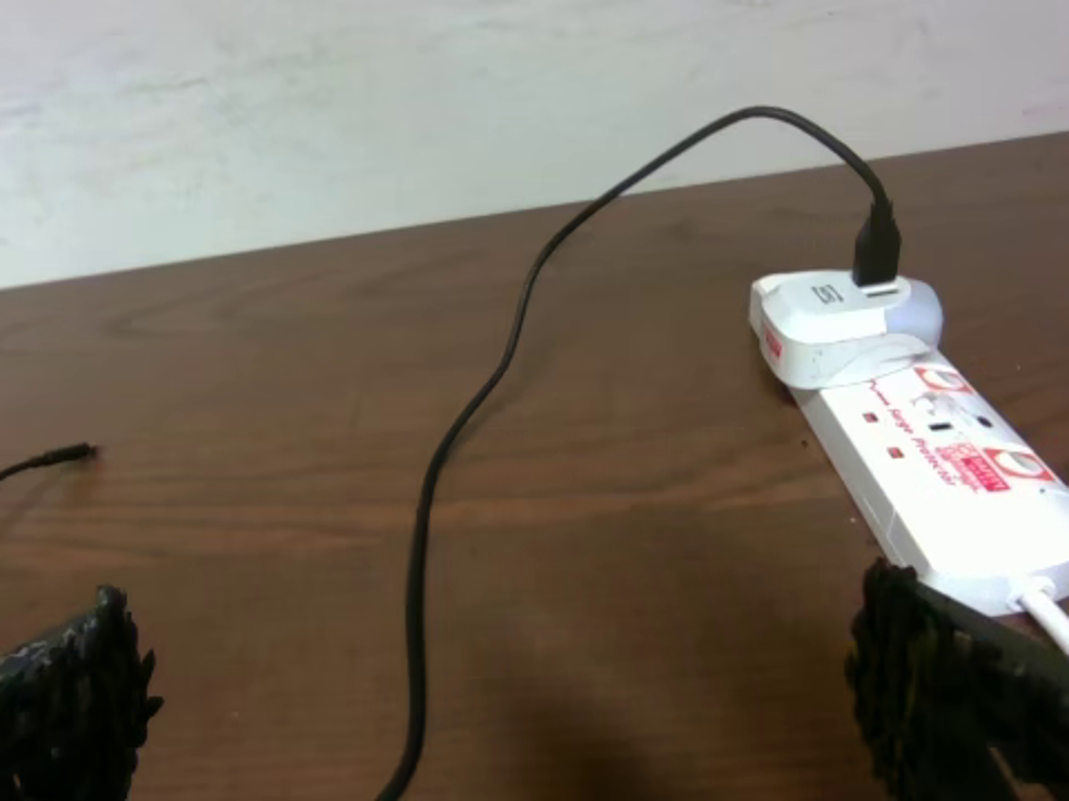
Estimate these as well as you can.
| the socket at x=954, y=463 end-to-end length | 10 centimetres |
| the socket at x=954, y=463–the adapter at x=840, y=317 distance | 7 centimetres |
